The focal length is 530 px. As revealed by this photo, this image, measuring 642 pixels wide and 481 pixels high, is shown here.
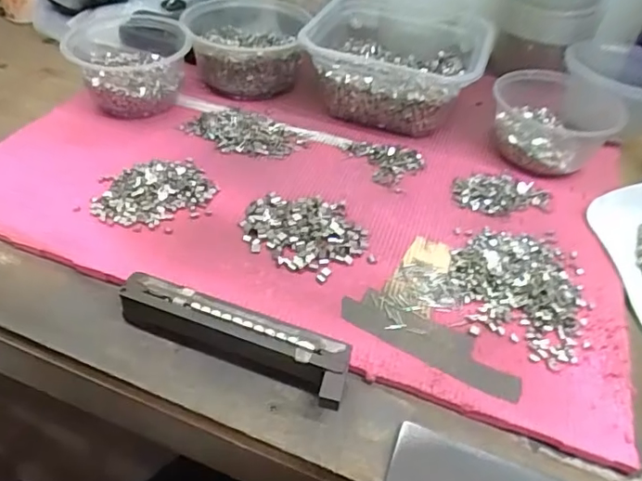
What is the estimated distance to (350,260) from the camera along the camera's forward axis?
0.397 meters

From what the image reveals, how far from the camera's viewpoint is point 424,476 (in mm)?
287

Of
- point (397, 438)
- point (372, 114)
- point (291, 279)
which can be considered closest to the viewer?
point (397, 438)

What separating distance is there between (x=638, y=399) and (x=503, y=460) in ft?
0.342

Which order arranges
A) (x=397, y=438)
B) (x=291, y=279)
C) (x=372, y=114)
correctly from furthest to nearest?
(x=372, y=114)
(x=291, y=279)
(x=397, y=438)

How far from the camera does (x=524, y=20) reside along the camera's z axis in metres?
0.621

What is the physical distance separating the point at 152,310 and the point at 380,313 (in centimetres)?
14.8

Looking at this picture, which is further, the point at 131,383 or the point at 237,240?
the point at 237,240

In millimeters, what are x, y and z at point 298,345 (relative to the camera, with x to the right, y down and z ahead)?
(-13, 62, 316)

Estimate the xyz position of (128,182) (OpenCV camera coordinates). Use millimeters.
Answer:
(-155, -47, 430)

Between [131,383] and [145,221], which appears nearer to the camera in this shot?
[131,383]

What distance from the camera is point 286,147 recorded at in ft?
1.615

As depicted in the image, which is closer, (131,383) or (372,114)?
(131,383)

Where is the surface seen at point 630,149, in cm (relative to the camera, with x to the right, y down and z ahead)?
(32.1, -9.4, 55.2)

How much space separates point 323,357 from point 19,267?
0.236 meters

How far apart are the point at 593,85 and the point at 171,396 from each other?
482mm

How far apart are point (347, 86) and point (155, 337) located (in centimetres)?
29.2

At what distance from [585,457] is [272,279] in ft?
0.735

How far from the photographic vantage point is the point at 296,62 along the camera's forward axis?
525 millimetres

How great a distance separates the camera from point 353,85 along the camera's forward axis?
0.501 metres

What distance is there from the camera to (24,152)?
1.486ft

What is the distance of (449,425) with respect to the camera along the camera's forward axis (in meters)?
0.314

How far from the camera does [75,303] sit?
0.362 meters
